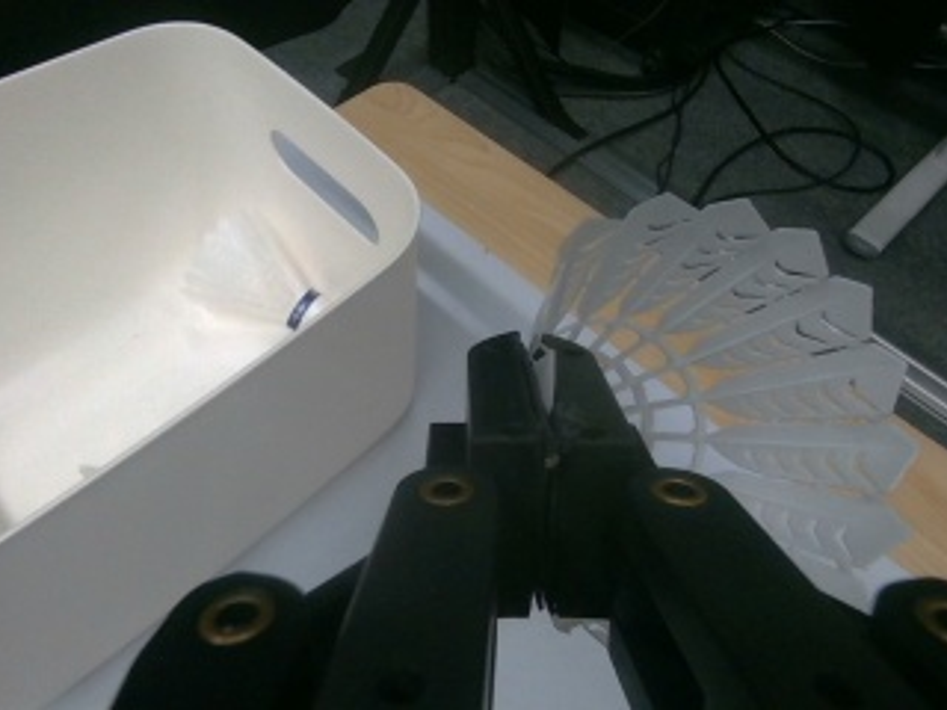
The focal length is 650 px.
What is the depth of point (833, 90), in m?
1.521
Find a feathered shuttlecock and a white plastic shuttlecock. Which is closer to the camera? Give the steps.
Feathered shuttlecock: pixel (247, 282), depth ≈ 35.1 cm
White plastic shuttlecock: pixel (782, 344), depth ≈ 14.9 cm
Comparison: 14.9 < 35.1
Answer: white plastic shuttlecock
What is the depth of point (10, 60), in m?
1.019
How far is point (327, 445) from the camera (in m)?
0.285
